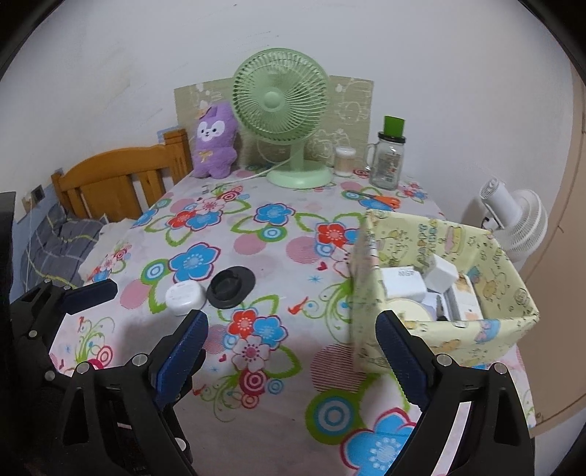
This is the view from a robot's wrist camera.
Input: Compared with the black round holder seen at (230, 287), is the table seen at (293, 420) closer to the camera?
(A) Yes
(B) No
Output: A
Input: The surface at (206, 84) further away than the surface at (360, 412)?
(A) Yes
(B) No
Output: A
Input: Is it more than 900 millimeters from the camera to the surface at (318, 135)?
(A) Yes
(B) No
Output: B
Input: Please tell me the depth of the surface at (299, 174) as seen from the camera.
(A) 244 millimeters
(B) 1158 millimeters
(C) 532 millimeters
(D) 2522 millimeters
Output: C
